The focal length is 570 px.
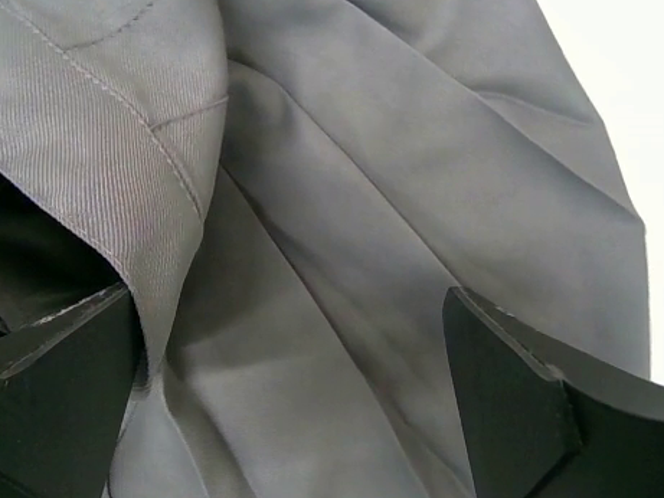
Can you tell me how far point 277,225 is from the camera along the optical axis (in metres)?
0.226

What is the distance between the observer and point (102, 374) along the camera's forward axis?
0.401 ft

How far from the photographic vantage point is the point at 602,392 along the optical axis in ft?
0.265

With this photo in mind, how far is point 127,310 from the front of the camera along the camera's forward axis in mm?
137

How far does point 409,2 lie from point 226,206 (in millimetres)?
108

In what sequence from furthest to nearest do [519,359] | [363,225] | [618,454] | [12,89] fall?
[363,225]
[12,89]
[519,359]
[618,454]

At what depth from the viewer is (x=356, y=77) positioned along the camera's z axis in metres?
0.216

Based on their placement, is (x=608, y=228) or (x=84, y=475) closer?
(x=84, y=475)

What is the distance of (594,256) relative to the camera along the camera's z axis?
0.736ft

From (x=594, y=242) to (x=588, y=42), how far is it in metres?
0.084

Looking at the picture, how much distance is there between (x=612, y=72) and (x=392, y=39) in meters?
0.097

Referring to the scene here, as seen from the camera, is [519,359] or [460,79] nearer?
[519,359]

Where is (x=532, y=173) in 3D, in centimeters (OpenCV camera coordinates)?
(7.8, -3.0, 22.1)

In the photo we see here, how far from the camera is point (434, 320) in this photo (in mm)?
221

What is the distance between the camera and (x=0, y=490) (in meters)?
0.083

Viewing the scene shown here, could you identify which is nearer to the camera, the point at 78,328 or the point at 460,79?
the point at 78,328

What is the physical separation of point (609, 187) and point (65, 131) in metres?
0.196

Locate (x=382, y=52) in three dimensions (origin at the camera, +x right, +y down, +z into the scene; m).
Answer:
(0.019, -0.076, 0.216)

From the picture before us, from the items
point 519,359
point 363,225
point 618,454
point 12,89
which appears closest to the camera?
point 618,454

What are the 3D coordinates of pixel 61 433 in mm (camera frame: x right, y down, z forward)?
(-50, 34, 103)

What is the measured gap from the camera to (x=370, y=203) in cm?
21.4

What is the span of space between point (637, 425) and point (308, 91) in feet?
0.583

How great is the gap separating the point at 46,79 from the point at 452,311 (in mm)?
119
